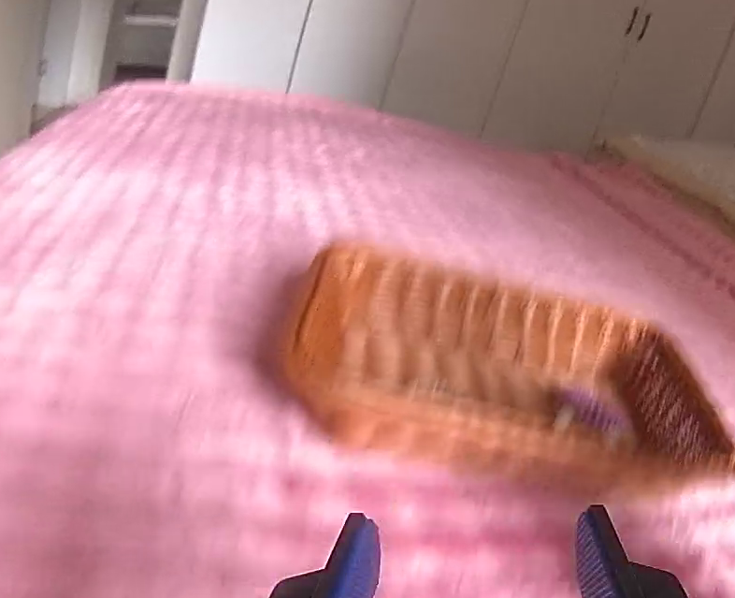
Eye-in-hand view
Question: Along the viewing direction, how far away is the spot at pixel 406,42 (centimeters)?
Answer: 199.1 centimetres

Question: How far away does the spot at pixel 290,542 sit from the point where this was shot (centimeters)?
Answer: 26.1 centimetres

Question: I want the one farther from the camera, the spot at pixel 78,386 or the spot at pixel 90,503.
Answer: the spot at pixel 78,386

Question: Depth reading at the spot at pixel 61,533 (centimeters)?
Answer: 23.0 centimetres

